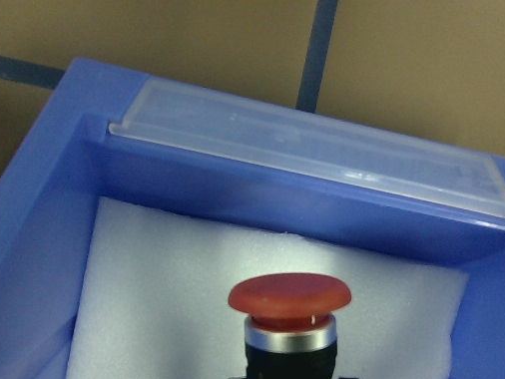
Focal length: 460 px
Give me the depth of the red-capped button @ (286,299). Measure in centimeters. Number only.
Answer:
13.7
